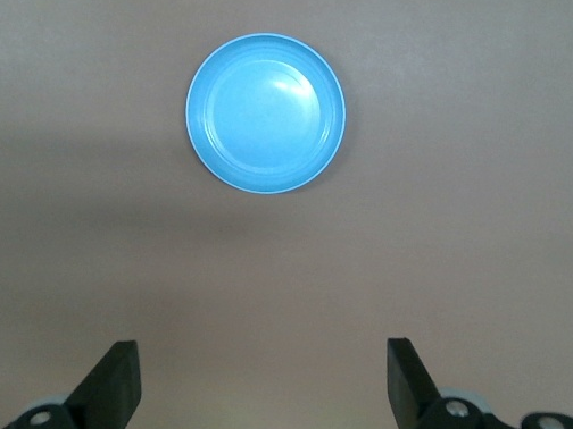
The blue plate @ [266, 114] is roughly 7.7 inches across.
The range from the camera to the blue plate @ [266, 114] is 22.1 inches.
